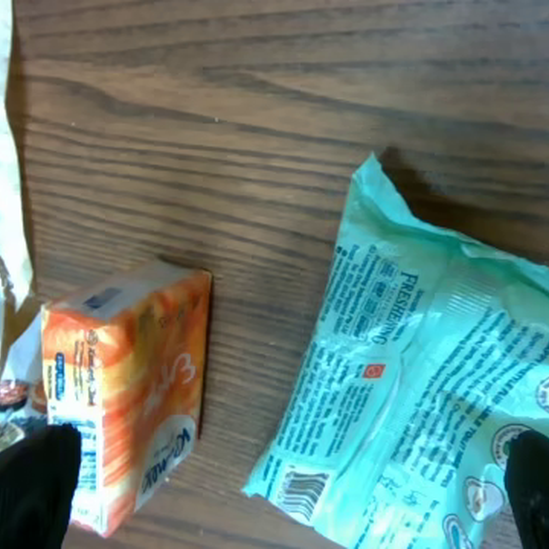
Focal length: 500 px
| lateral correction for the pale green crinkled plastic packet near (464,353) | Right. |
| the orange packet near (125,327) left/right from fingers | 1.8 in left. |
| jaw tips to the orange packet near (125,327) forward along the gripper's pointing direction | 1.6 in. |
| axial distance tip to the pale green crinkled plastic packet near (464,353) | 1.2 in. |
